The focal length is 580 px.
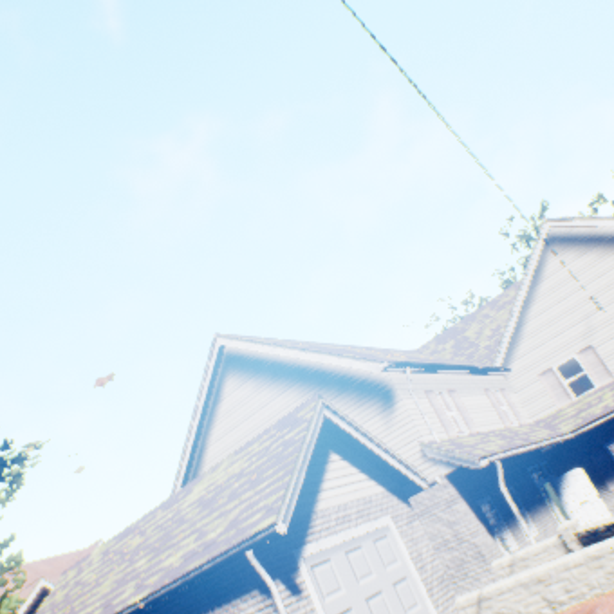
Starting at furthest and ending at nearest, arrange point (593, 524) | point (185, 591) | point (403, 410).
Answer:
point (403, 410)
point (593, 524)
point (185, 591)

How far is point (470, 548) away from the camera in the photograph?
49.1 feet

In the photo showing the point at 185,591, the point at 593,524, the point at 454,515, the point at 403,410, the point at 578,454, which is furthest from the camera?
the point at 578,454

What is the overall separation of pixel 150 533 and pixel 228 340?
7929 millimetres

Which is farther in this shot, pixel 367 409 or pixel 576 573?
pixel 367 409

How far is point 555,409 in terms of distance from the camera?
77.2 feet

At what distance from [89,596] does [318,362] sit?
9193 millimetres

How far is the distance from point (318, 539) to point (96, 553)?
899 centimetres

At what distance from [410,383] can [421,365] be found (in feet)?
3.49

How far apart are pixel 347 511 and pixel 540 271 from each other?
54.2 feet

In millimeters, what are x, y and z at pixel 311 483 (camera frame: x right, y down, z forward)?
(79, 3602, 11459)

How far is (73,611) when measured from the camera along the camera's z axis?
13659 millimetres

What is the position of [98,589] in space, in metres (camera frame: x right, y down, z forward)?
(-5.06, 6.90, 13.48)

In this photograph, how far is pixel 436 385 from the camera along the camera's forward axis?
19.0m

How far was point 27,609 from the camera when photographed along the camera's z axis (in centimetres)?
3066

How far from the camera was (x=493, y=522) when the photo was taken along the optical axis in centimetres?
1685

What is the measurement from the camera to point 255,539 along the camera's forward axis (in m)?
9.18

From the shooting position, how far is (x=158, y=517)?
14419 mm

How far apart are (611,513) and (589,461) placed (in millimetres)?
2022

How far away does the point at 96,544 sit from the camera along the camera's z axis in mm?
36611

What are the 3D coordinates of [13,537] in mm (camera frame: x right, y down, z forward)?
(-1815, 1437, 3442)

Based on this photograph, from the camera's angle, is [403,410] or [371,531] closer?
[371,531]

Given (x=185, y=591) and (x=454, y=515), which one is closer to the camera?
(x=185, y=591)
